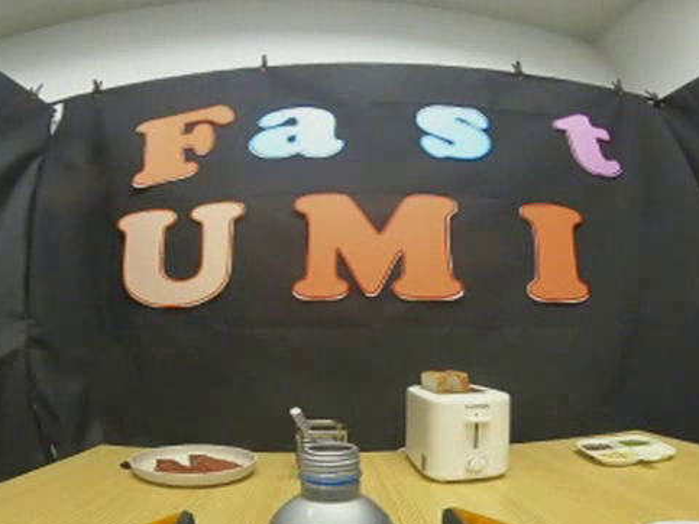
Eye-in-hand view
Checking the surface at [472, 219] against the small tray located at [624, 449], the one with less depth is the small tray located at [624, 449].
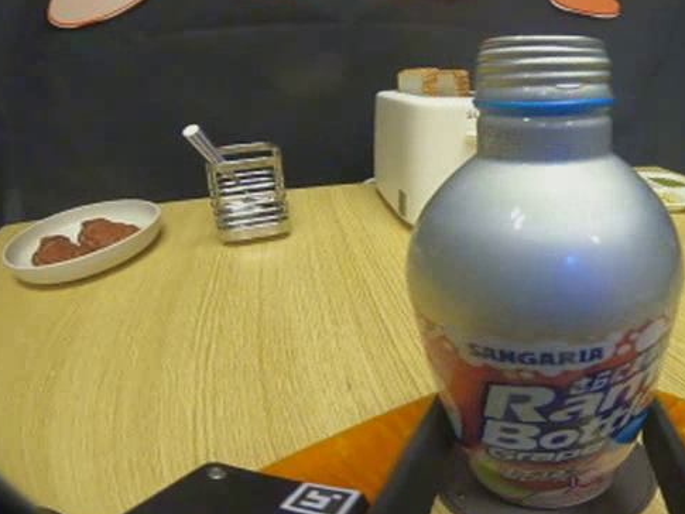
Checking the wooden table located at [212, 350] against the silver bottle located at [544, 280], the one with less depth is the silver bottle.
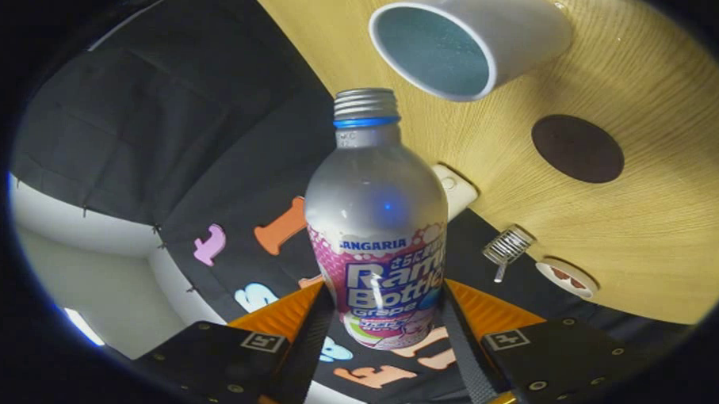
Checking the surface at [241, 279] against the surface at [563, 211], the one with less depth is the surface at [563, 211].
